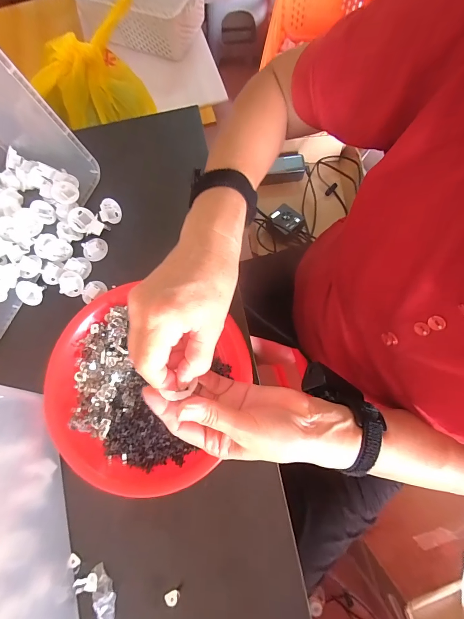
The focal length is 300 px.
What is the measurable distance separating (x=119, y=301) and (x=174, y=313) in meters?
0.205

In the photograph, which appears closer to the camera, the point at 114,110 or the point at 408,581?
the point at 408,581

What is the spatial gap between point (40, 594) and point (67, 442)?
0.467 feet

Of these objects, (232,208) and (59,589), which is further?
(59,589)

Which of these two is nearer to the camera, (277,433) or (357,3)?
(277,433)

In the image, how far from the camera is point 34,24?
98.2 cm

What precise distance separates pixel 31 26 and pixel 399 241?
1.422 metres

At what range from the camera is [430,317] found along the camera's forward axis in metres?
0.254

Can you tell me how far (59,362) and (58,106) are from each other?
61.4cm

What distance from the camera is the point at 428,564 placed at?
1.931ft

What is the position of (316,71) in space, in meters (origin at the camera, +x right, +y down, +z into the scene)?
(0.071, -0.199, 0.245)

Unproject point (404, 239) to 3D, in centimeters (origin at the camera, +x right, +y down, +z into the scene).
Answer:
(14.4, -5.9, 24.8)

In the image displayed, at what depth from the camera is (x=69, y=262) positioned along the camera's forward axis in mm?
387

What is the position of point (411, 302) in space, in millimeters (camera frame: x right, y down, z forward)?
(158, -6, 265)

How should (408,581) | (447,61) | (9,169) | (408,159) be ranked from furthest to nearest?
(408,581)
(9,169)
(408,159)
(447,61)

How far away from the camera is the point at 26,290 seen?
38.3 cm

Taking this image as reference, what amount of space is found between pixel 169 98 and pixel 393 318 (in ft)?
3.104

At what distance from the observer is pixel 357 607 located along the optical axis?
885mm

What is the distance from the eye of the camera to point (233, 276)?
232 millimetres

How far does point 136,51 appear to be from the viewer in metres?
0.785

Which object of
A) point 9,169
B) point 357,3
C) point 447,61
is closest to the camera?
point 447,61

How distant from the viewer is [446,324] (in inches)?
9.65

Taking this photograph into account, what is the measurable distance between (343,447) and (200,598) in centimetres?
23.3
